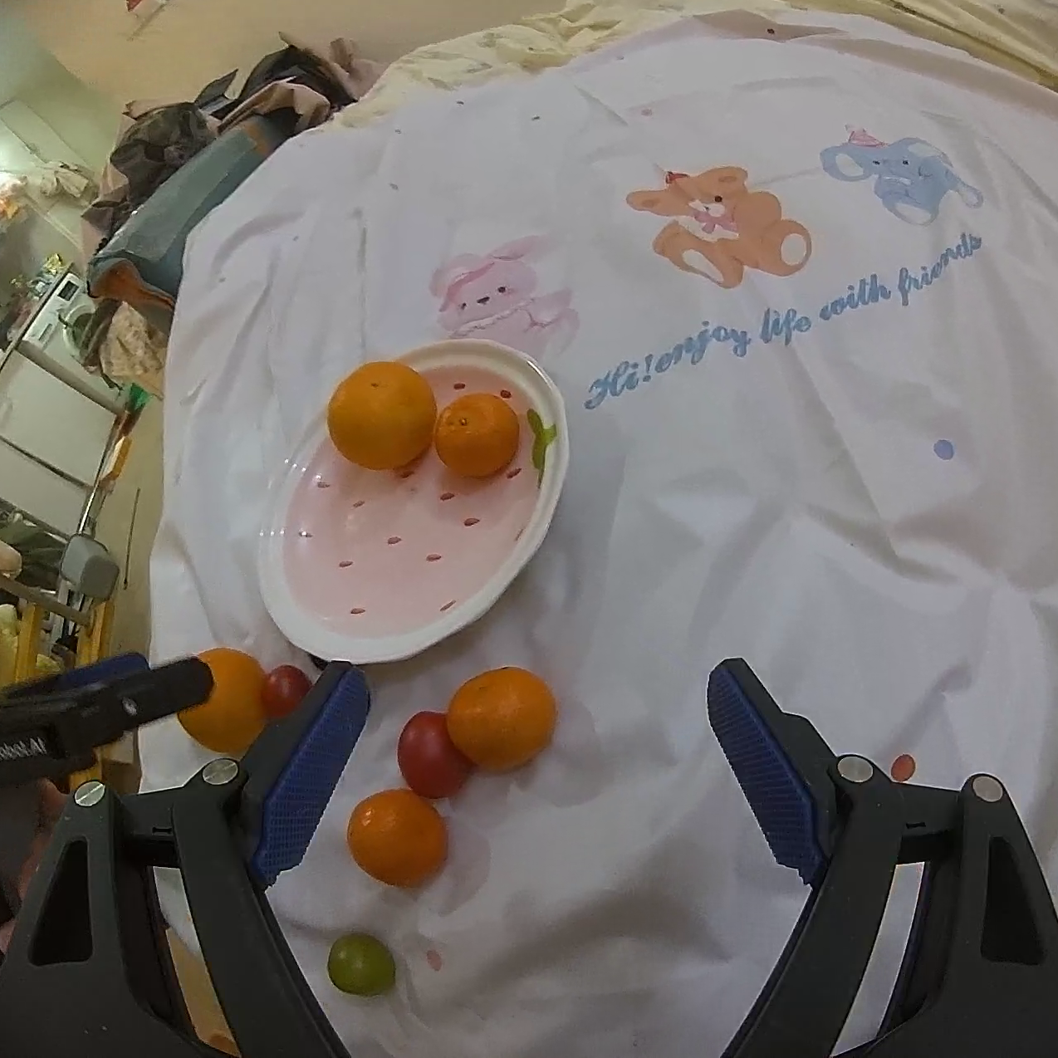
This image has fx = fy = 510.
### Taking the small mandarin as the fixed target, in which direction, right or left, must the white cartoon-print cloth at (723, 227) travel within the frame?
Left.

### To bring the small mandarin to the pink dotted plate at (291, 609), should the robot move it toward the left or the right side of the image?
Left.

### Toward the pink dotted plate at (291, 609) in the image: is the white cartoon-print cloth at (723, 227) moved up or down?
Down.

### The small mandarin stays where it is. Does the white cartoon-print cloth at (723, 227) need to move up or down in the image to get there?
Down.

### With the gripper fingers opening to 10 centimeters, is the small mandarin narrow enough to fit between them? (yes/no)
Yes.

